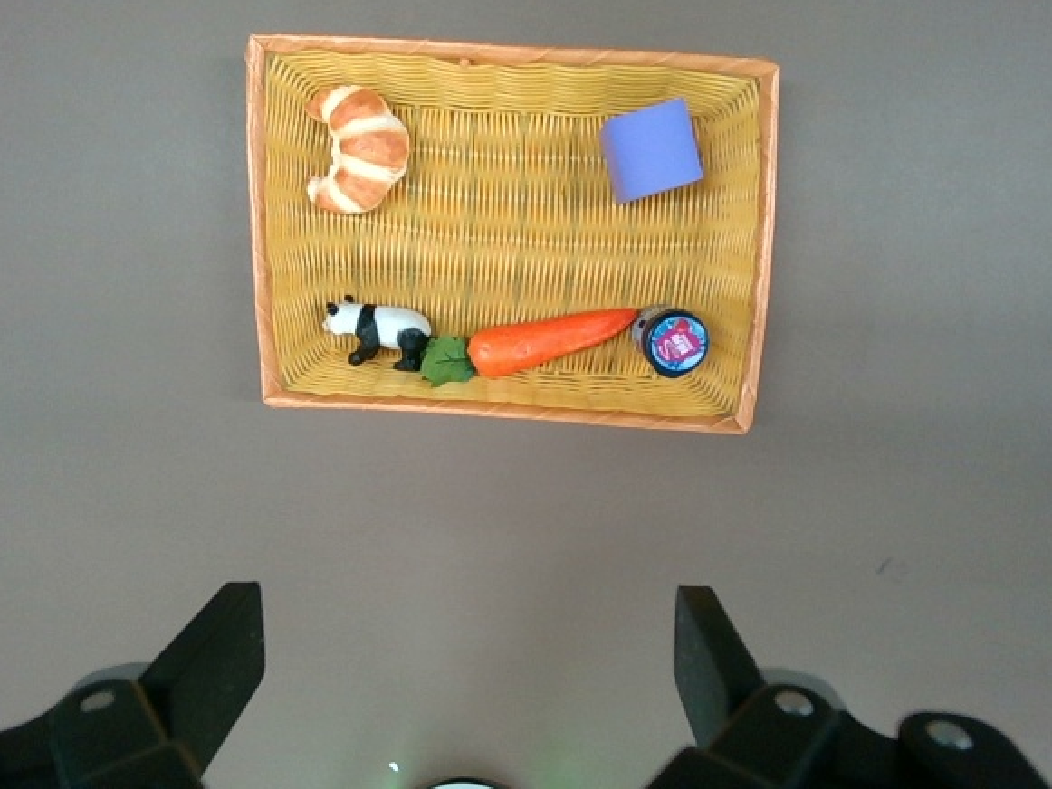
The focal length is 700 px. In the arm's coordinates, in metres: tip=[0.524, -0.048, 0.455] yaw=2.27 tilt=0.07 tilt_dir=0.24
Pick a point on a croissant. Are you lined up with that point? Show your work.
Croissant: at (372, 142)
Going straight down, the gripper lands at: (515, 362)
Gap right in the image ≈ -0.105 m
Gap up in the image ≈ 0.176 m
Image right, in the arm's axes = (cos(yaw), sin(yaw)) = (cos(2.27), sin(2.27)) = (-0.644, 0.765)
Image up, in the arm's axes = (-sin(yaw), cos(yaw)) = (-0.765, -0.644)
Move = gap right × image right + gap up × image up = -0.105 × (-0.644, 0.765) + 0.176 × (-0.765, -0.644) = (-0.067, -0.194) m
Target = tip + move = (0.524, -0.048) + (-0.067, -0.194) = (0.457, -0.242) m
Length of the move = √((-0.067)² + (-0.194)²) = 0.205 m
Lined up (within 0.02 m)? 0.205 ≥ 0.02, so no
